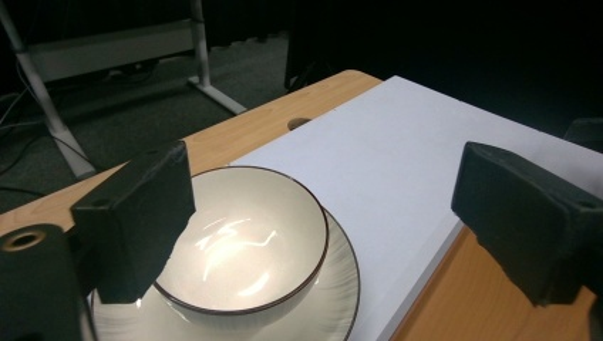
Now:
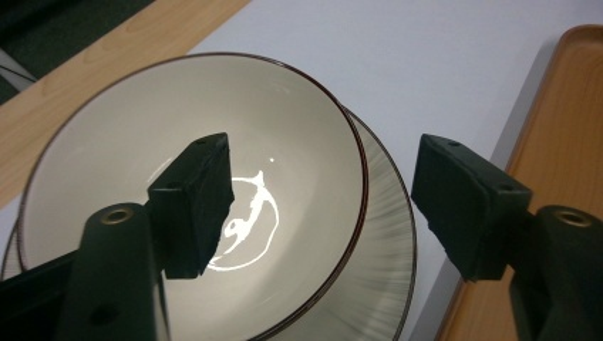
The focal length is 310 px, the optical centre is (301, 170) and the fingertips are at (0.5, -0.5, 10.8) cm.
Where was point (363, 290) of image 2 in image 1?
[319, 332]
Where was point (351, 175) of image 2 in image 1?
[320, 244]
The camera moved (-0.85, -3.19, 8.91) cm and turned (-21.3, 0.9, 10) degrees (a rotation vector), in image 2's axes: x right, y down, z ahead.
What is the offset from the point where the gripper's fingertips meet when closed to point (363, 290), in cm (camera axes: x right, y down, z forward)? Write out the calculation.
In image 1: (319, 332)
Lens distortion: small
With the camera's turn undone = (319, 332) rotated by (21.3, -0.9, -10) degrees = (328, 200)
Shift in y = 200 - 290 = -90 px
Pixels from centre = 200 - 170 = 30 px
Depth = (focal length · move down - pixels from centre · move ahead) / shift = (310 · (-3.19) - 30 · 8.91) / (-90) = (-988.9 - 267.3) / (-90) = -1256.2 / (-90) = 14.0 cm
Right of the camera = (x - centre x) · depth / focal length = (363 - 301) · 14.0 / 310 = 2.8 cm
Down from the camera = (y - centre y) · depth / focal length = (290 - 170) · 14.0 / 310 = 5.4 cm
Offset = (right, down, depth) - fingertips = (2.8, 5.4, 14.0) - (0.5, -0.5, 10.8) = (2.3, 5.9, 3.2) cm
Between the fingers? no
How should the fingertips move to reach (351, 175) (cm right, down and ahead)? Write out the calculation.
In image 1: (320, 244)
Lens distortion: small
With the camera's turn undone = (320, 244) rotated by (21.3, -0.9, -10) degrees = (317, 124)
Shift in y = 124 - 175 = -51 px
Pixels from centre = 124 - 170 = -46 px
Depth = (focal length · move down - pixels from centre · move ahead) / shift = (310 · (-3.19) - (-46) · 8.91) / (-51) = (-988.9 - (-409.86)) / (-51) = -579.04 / (-51) = 11.4 cm
Right of the camera = (x - centre x) · depth / focal length = (351 - 301) · 11.4 / 310 = 1.8 cm
Down from the camera = (y - centre y) · depth / focal length = (175 - 170) · 11.4 / 310 = 0.2 cm
Offset = (right, down, depth) - fingertips = (1.8, 0.2, 11.4) - (0.5, -0.5, 10.8) = (1.3, 0.7, 0.6) cm
Between the fingers? yes
